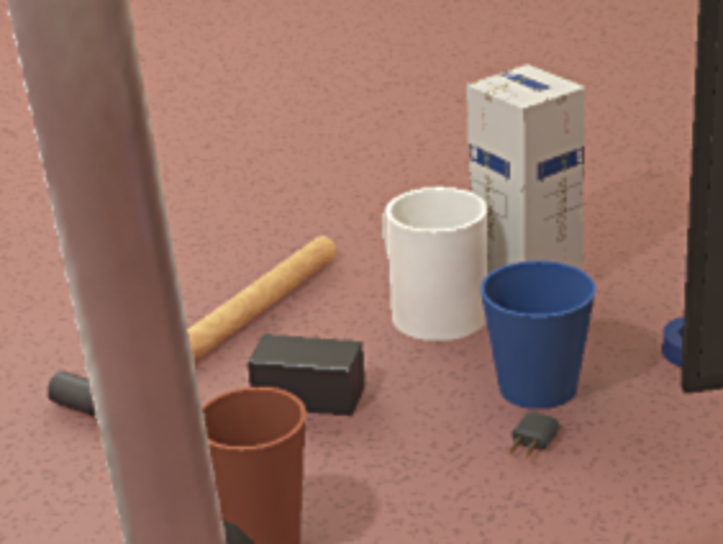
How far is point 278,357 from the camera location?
47.37 inches

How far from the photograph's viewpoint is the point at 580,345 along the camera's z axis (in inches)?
46.31

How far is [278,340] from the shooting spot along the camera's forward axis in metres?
1.228

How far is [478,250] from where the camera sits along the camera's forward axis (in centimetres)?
127.5

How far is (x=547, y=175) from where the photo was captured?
1.276m

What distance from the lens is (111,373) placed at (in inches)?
29.26

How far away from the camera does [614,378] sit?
4.034ft
